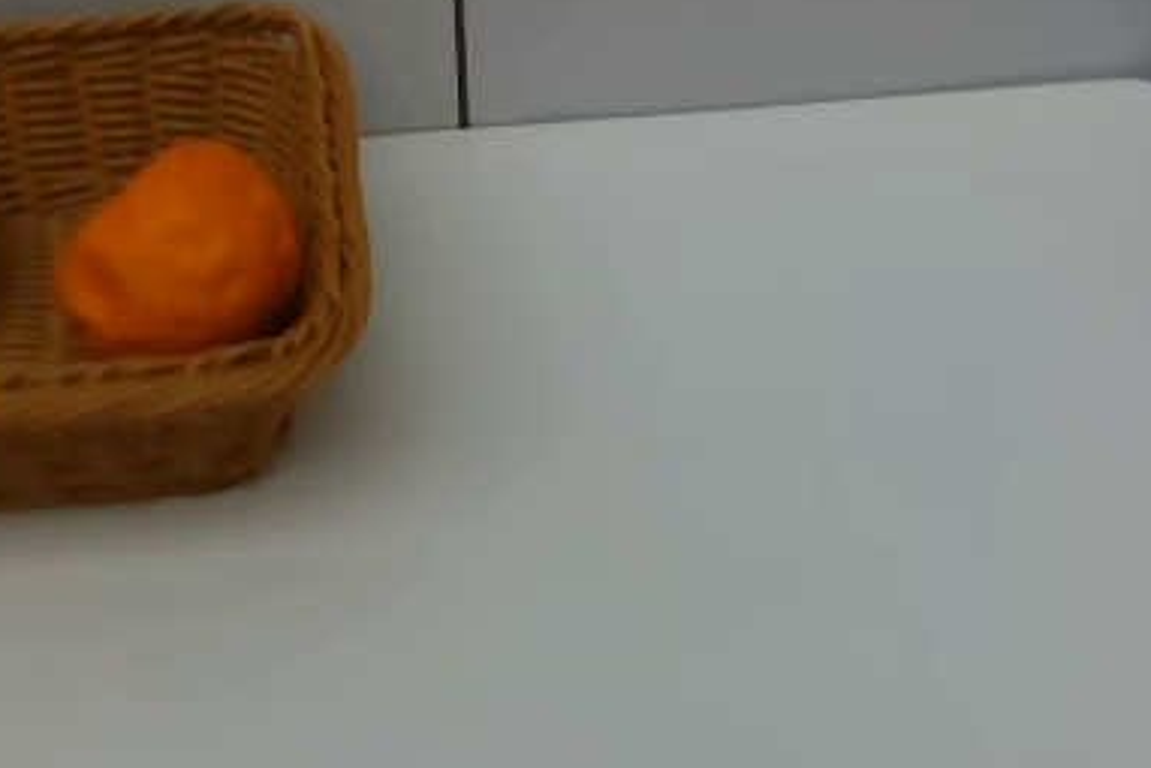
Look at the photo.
**Question:** If the arm reached for the image centre instead of the orange at (182, 266), which way would it need to shift to reach the orange at (182, 266), right or left?
**Answer:** left

**Question:** Mirror this picture across its horizontal midline: is the orange at (182, 266) now right or left of centre?
**Answer:** left

